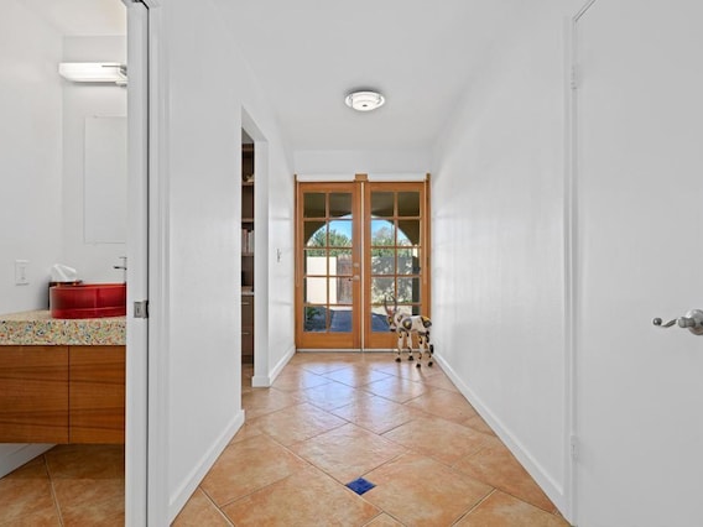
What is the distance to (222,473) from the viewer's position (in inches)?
85.6

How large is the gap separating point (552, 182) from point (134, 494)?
211cm

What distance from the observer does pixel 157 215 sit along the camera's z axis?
65.4 inches

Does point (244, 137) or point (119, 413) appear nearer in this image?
point (119, 413)

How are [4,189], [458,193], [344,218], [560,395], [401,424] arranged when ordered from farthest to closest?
[344,218], [458,193], [401,424], [4,189], [560,395]

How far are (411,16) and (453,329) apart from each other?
2613 millimetres

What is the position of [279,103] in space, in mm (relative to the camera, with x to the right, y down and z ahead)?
(-643, -1425, 3811)

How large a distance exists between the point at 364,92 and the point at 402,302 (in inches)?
107

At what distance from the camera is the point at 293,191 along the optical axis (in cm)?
523

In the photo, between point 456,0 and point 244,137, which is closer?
point 456,0

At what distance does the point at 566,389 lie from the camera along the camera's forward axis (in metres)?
1.77

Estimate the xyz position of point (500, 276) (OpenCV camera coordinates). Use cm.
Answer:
(92, 8, 265)

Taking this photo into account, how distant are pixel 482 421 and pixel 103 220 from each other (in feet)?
9.11

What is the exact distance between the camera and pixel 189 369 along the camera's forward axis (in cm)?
201

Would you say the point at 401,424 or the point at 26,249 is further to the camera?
the point at 401,424

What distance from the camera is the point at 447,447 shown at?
8.14ft

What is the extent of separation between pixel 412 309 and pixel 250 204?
2339 mm

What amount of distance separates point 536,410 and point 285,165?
11.5 feet

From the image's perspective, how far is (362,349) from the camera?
210 inches

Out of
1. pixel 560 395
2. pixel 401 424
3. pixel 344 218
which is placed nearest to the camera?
pixel 560 395

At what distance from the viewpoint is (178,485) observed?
1847 millimetres

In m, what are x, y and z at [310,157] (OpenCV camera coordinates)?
(-0.51, -1.31, 5.30)

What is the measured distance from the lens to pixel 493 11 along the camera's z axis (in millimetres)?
2394
